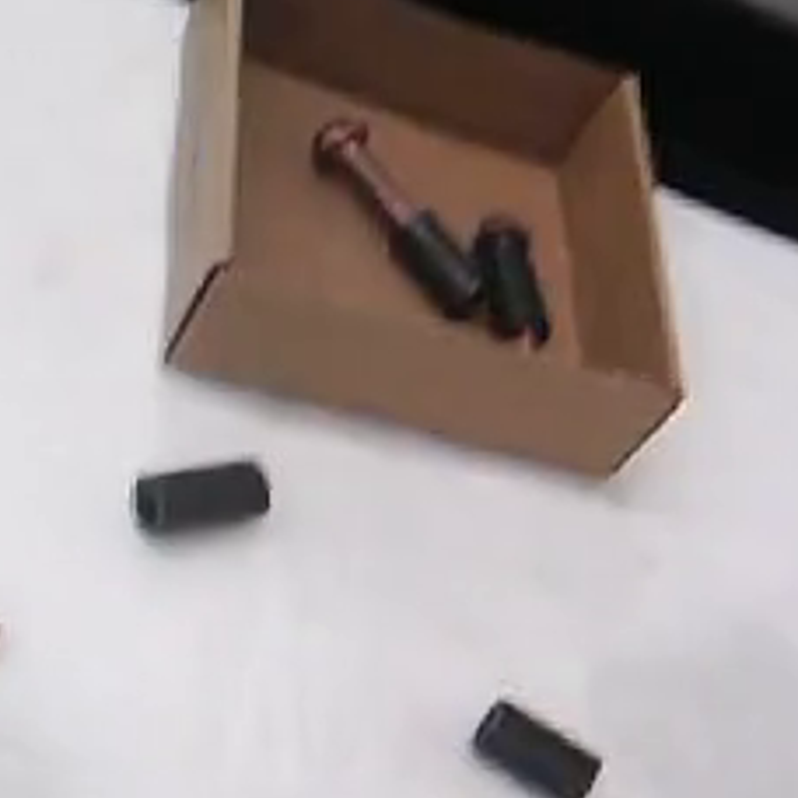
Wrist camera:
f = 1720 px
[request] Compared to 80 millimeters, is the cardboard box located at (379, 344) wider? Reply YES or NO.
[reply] YES
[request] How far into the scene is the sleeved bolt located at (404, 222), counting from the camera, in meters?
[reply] 0.558 meters
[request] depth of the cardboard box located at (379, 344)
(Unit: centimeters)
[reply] 49.0 centimeters
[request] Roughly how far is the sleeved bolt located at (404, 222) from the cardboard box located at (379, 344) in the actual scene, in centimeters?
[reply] 8.2 centimeters
